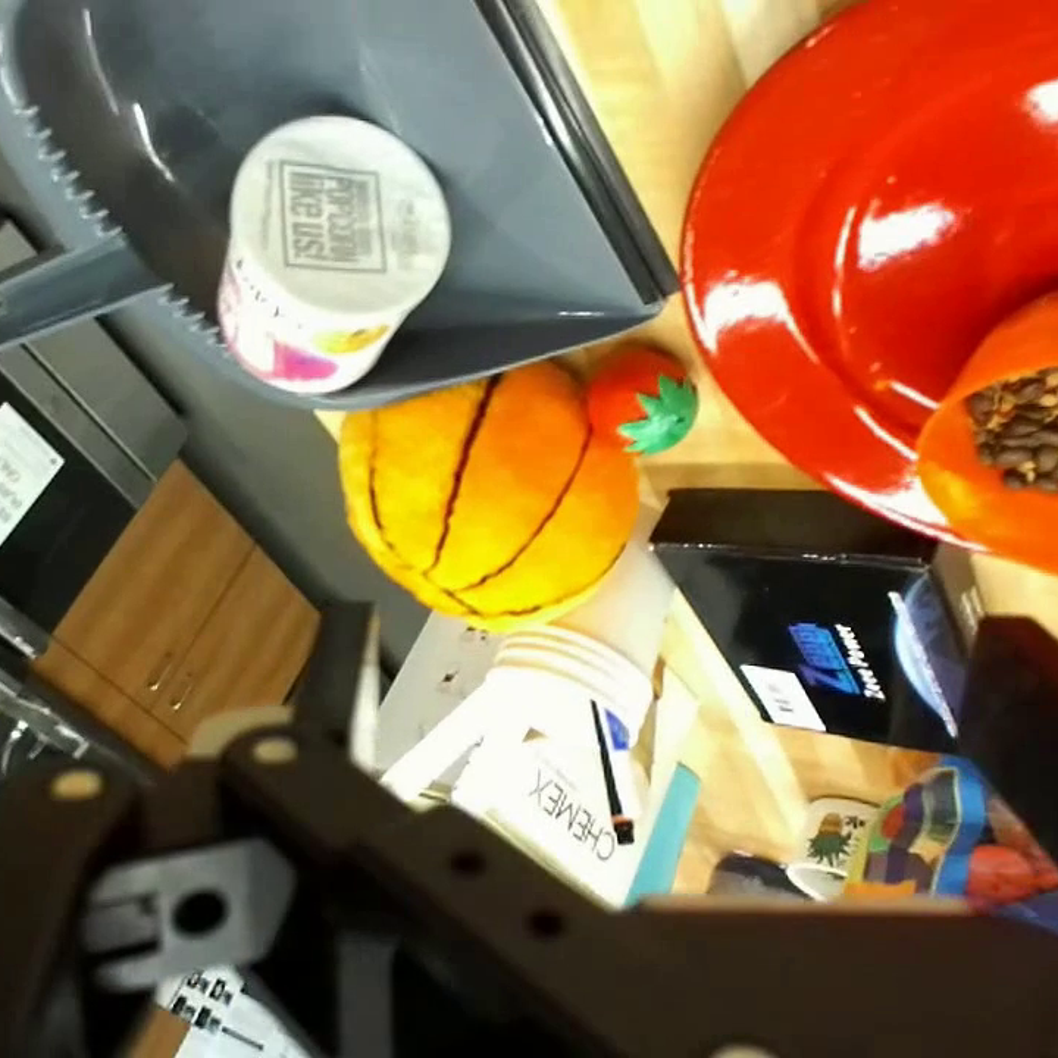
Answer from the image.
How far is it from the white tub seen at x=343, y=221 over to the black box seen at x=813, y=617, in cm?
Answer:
28.7cm
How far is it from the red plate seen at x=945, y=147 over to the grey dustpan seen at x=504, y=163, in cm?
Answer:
15.1cm
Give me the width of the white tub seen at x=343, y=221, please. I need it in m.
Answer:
0.076m
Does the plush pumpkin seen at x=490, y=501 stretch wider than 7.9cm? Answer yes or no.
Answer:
Yes
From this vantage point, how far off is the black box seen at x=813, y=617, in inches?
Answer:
20.1in
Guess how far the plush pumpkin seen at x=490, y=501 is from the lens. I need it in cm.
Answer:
44.3cm
